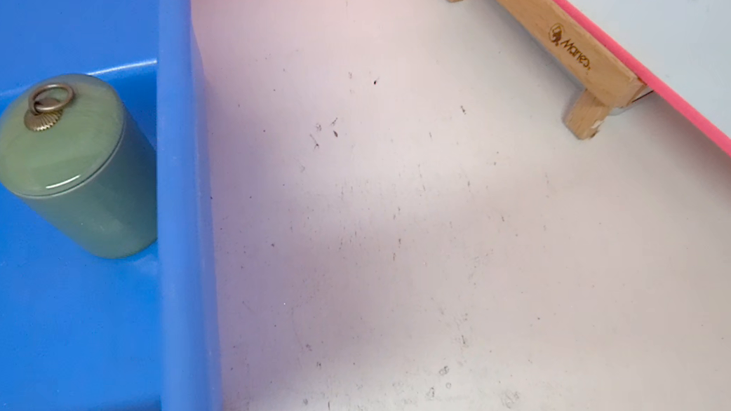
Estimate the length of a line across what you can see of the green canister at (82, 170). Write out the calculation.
Actual size ≈ 7.4 cm
Edges: (30, 206), (141, 132)
Apparent size = √((141 - 30)² + (206 - 132)²) = 133 px
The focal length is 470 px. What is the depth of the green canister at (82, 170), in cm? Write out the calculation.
Distance from the camera = focal length · actual size / apparent size = 470 · 7.4 / 133 = 26.2 cm
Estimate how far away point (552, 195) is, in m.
0.322
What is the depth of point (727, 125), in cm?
26.4
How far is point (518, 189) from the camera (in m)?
0.326
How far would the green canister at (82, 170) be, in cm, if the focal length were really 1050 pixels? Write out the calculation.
Distance from the camera = focal length · actual size / apparent size = 1050 · 7.4 / 133 = 58.4 cm
